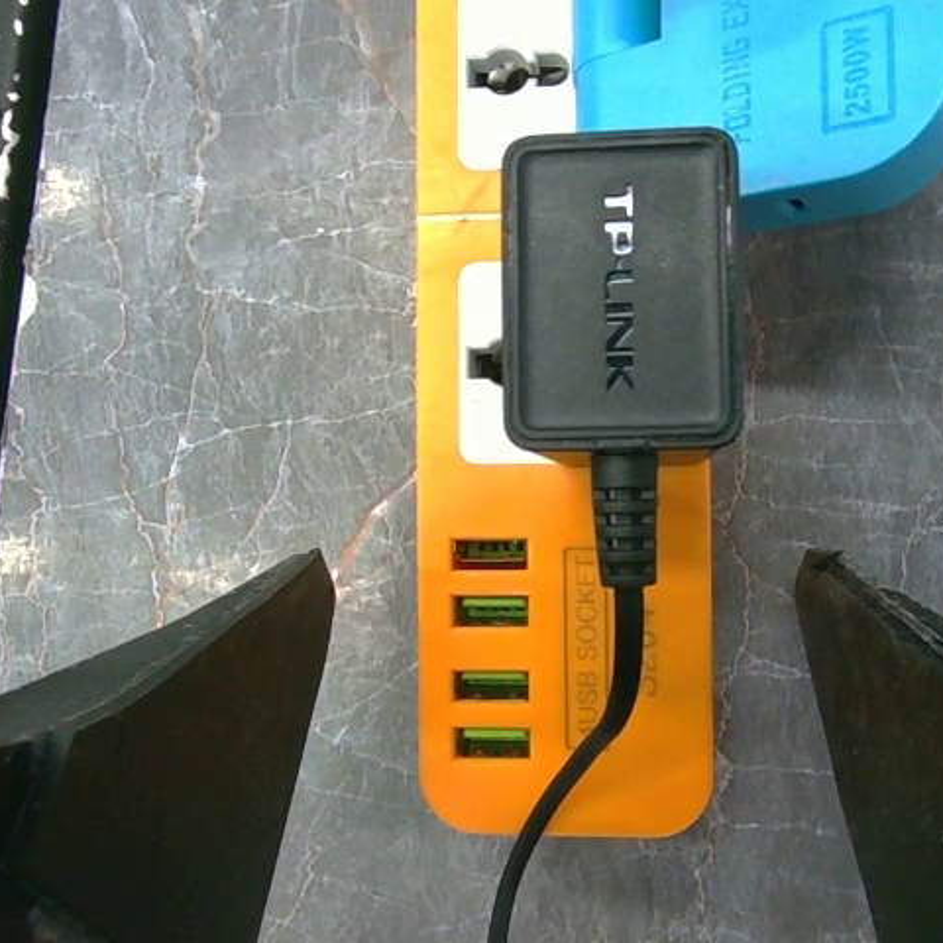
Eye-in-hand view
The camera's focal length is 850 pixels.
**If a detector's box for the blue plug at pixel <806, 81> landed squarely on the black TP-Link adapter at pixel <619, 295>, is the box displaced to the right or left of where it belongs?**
left

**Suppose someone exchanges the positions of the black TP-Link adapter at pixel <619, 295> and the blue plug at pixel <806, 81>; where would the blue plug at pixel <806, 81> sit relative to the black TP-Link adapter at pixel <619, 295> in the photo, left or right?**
left

